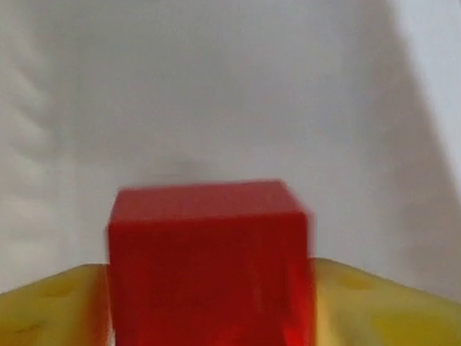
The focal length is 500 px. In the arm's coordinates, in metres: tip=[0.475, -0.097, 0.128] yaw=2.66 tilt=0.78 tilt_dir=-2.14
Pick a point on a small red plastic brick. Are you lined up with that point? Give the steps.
Small red plastic brick: pixel (212, 276)
Going straight down, the gripper lands at: (205, 286)
Error right in the picture ≈ 0.000 m
Error up in the picture ≈ 0.001 m
Picture right, in the arm's axes = (cos(yaw), sin(yaw)) = (cos(2.66), sin(2.66)) = (-0.886, 0.463)
Picture up, in the arm's axes = (-sin(yaw), cos(yaw)) = (-0.463, -0.886)
Move = error right × picture right + error up × picture up = 0.000 × (-0.886, 0.463) + 0.001 × (-0.463, -0.886) = (0.000, -0.001) m
Target = tip + move = (0.475, -0.097) + (0.000, -0.001) = (0.475, -0.098) m
Distance to move = √(0.000² + (-0.001)²) = 0.001 m
Lined up (within 0.02 m)? 0.001 < 0.02, so yes
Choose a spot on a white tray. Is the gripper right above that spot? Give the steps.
White tray: pixel (200, 9)
Going straight down, the gripper lands at: (205, 286)
Error right in the picture ≈ 0.009 m
Error up in the picture ≈ 0.113 m
Picture right, in the arm's axes = (cos(yaw), sin(yaw)) = (cos(2.66), sin(2.66)) = (-0.886, 0.463)
Picture up, in the arm's axes = (-sin(yaw), cos(yaw)) = (-0.463, -0.886)
Move = error right × picture right + error up × picture up = 0.009 × (-0.886, 0.463) + 0.113 × (-0.463, -0.886) = (-0.060, -0.096) m
Target = tip + move = (0.475, -0.097) + (-0.060, -0.096) = (0.415, -0.193) m
Distance to move = √((-0.060)² + (-0.096)²) = 0.113 m
Lined up (within 0.02 m)? 0.113 ≥ 0.02, so no
